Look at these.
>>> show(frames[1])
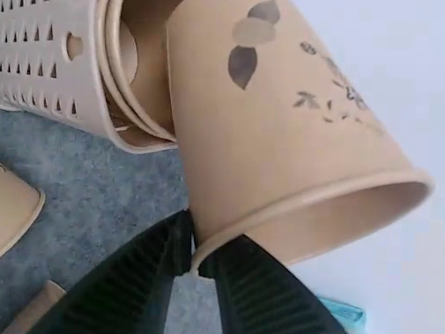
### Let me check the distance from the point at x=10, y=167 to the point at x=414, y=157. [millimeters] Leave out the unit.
345

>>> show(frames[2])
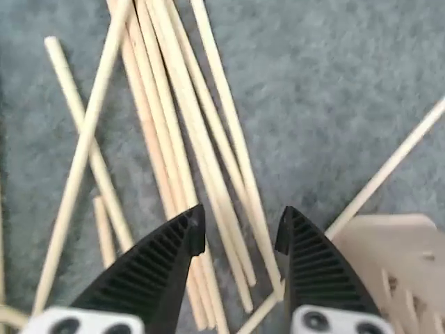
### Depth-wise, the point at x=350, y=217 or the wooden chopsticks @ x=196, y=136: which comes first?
wooden chopsticks @ x=196, y=136

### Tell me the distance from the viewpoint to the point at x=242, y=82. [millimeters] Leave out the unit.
182

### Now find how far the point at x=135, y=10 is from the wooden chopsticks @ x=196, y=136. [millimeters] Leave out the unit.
71

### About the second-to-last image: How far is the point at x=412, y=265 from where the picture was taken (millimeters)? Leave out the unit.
425

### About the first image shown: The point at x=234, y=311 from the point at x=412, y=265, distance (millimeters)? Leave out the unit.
393

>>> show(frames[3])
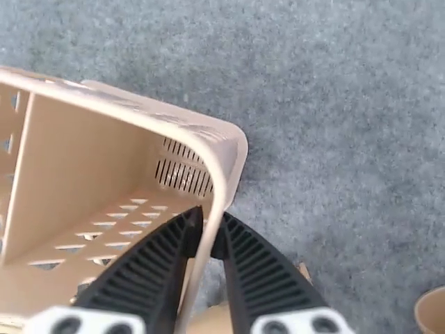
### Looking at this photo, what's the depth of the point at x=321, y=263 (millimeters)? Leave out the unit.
241

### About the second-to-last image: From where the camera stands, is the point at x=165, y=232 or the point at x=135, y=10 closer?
point at x=165, y=232

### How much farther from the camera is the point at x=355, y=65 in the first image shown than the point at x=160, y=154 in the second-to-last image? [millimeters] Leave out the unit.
198

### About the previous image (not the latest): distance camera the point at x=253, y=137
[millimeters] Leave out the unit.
189

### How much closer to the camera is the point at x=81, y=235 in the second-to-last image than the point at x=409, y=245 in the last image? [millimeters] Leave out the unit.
60

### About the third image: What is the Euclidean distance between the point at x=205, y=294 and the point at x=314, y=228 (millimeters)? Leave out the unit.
99

